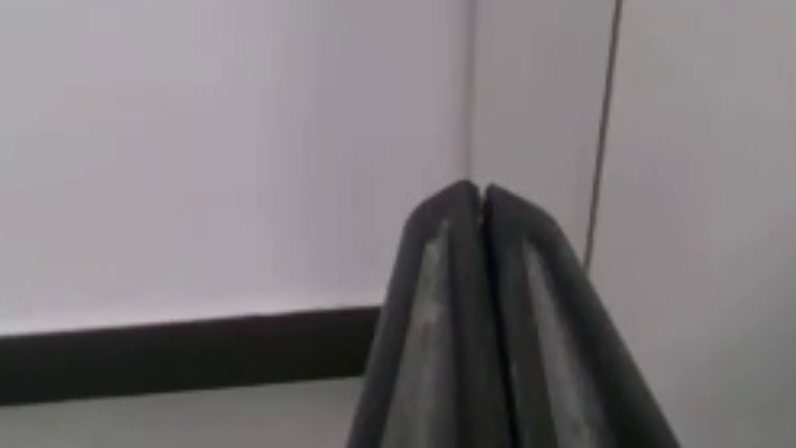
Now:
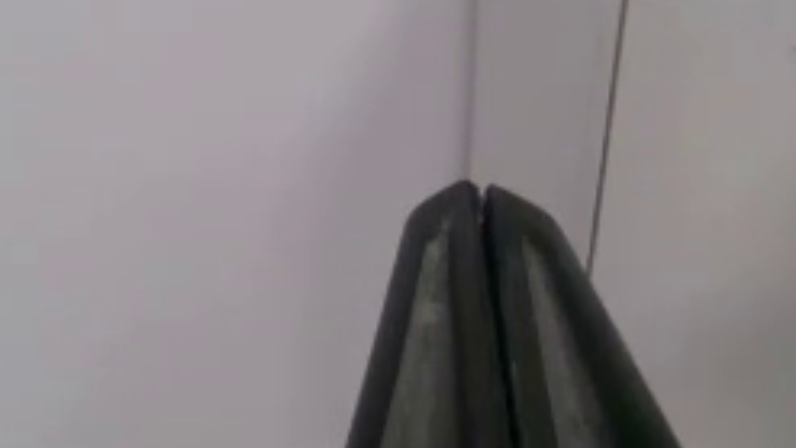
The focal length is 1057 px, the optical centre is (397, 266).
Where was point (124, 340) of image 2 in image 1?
[50, 4]
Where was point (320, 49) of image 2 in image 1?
out of view
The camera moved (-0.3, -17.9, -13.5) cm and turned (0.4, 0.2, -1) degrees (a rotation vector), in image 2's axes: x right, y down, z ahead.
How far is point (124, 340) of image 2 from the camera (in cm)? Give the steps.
In image 1: (50, 4)
Lens distortion: small
With the camera's turn undone = (50, 4) rotated by (-0.4, -0.2, 1) degrees = (51, 5)
Parallax in y = 5 - 340 = -335 px
Pixels from centre = 5 - 266 = -261 px
Depth = (focal length * move down - pixels from centre * move ahead) / parallax = (1057 * (-17.9) - (-261) * (-13.5)) / (-335) = (-18920.3 - 3523.5) / (-335) = -22443.8 / (-335) = 67.0 cm
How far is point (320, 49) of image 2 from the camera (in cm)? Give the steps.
In image 1: out of view, so can't triangulate
Depth by eye: about 57.0 cm
